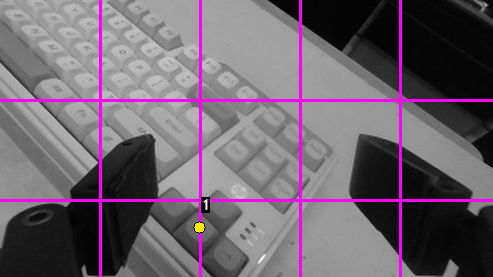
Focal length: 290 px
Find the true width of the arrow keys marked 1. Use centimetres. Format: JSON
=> {"result_cm": 1.7}
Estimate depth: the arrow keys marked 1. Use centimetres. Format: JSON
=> {"result_cm": 14.7}
